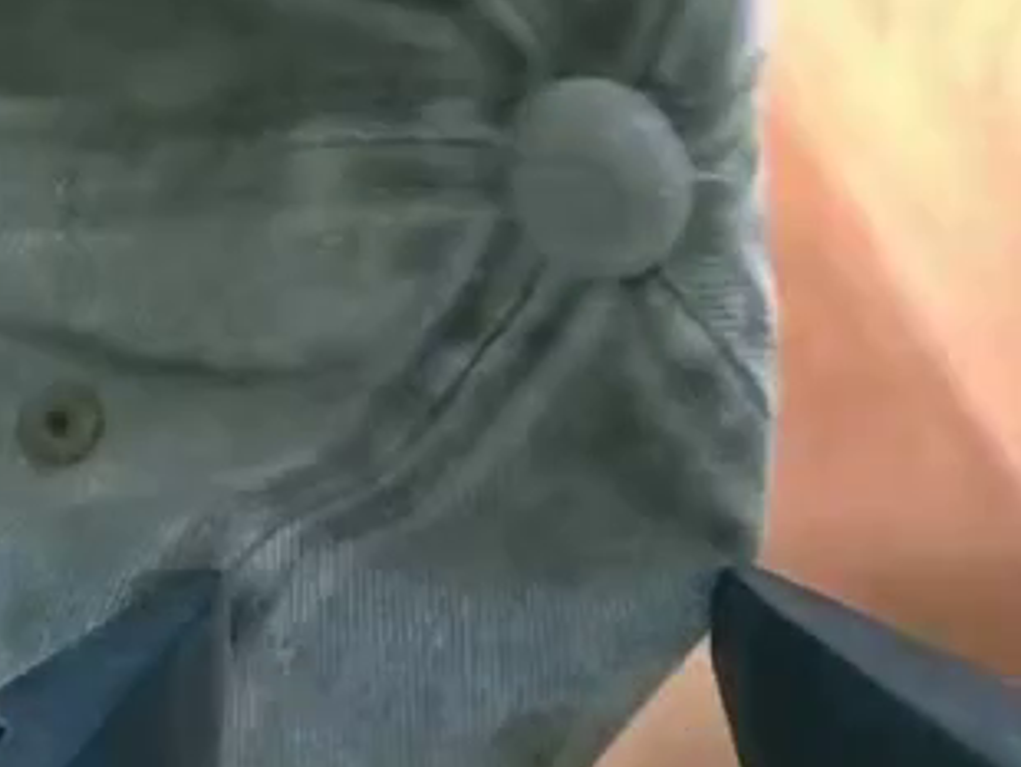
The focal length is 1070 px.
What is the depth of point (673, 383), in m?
0.100
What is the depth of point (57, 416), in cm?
11.0
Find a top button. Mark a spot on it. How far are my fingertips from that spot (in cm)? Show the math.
Where the fingertips would meet: pixel (484, 609), depth ≈ 10.9 cm
Top button: pixel (601, 172), depth ≈ 9.6 cm
Ahead = object depth − fingertip depth = 9.6 − 10.9 = -1.3 cm
Right of the fingertips ≈ 0.9 cm
Down from the fingertips ≈ -4.1 cm
Straight-line distance = √(ahead² + right² + down²) = √((-1.3)² + 0.9² + (-4.1)²) = 4.4 cm
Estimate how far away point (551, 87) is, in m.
0.095
